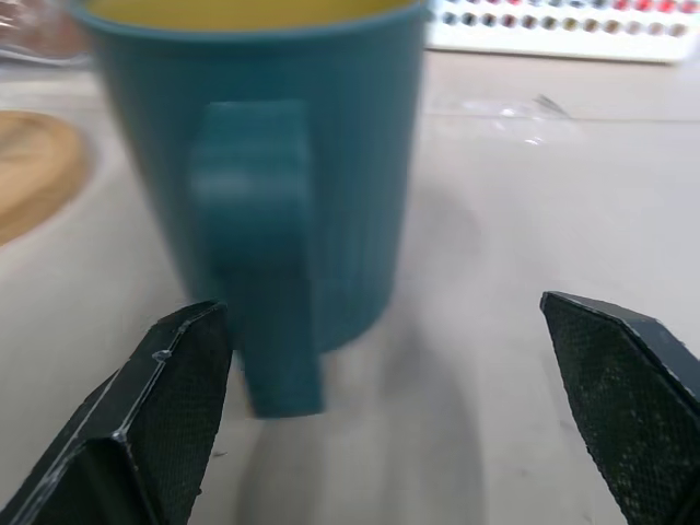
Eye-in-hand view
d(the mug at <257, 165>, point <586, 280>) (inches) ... 5.1
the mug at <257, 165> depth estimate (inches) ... 2.6
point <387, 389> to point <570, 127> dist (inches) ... 7.8
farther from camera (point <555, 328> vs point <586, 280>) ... point <586, 280>
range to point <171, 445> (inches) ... 2.6
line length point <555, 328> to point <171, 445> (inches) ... 3.1
